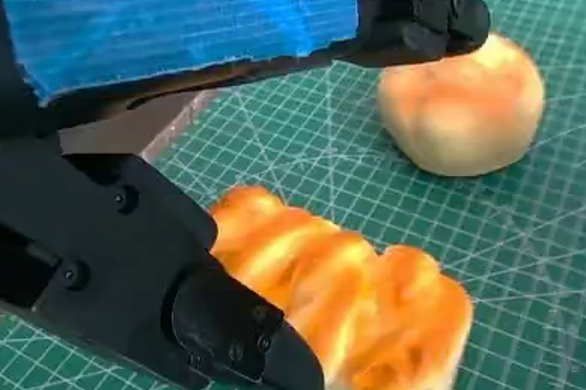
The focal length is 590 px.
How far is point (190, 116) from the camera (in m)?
0.32
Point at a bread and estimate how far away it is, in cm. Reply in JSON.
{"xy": [463, 115], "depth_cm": 25.7}
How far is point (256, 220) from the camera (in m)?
0.22
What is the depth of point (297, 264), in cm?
20.3
